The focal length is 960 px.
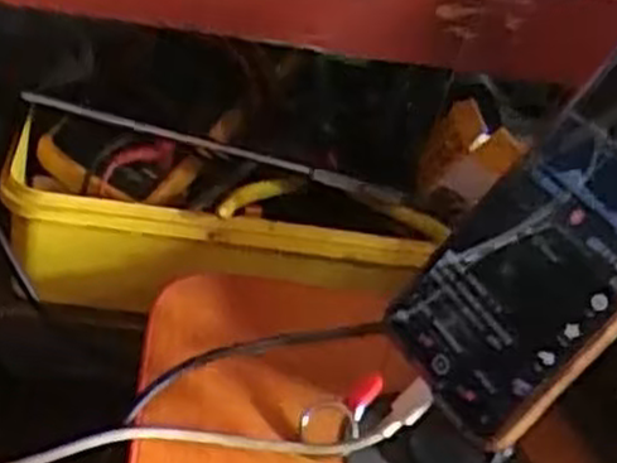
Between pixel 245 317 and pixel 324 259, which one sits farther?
pixel 324 259

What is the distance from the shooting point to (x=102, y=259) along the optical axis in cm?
52.4

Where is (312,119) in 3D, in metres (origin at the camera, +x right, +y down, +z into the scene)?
(0.002, -0.072, 0.618)

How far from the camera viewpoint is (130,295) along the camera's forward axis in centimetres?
54.0

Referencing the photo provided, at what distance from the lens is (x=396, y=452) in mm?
409

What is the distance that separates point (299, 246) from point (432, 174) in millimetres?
98

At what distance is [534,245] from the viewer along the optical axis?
0.363 metres

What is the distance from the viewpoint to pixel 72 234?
50.9 centimetres

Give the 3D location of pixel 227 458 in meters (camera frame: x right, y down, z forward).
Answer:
(-0.033, 0.092, 0.396)

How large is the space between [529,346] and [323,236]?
0.194 meters

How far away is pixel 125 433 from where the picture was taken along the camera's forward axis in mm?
393

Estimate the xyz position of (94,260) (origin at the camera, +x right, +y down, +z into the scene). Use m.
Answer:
(-0.119, 0.016, 0.524)

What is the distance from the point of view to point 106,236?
514mm

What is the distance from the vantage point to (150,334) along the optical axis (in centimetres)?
45.5

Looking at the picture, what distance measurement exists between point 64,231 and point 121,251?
1.31 inches

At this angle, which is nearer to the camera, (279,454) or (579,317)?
(579,317)

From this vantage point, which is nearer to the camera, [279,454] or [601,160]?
[601,160]

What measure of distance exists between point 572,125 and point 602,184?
0.036 metres

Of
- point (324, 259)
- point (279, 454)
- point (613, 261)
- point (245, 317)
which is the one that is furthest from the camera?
point (324, 259)

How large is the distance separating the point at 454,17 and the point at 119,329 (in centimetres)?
25.6

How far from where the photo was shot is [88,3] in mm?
422

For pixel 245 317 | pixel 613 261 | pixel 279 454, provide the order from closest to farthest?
pixel 613 261 < pixel 279 454 < pixel 245 317

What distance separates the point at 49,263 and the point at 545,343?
0.928 ft
